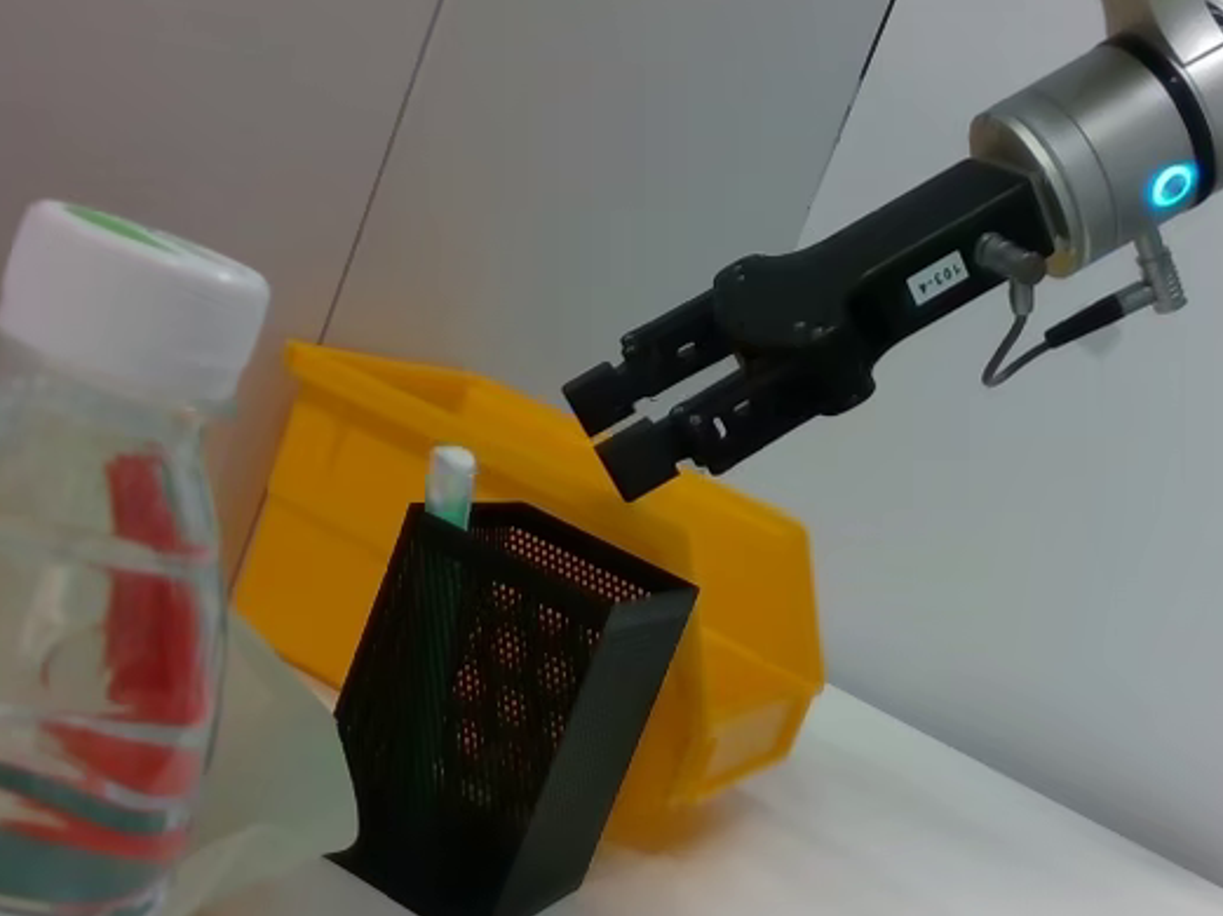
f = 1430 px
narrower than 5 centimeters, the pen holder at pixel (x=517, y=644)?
No
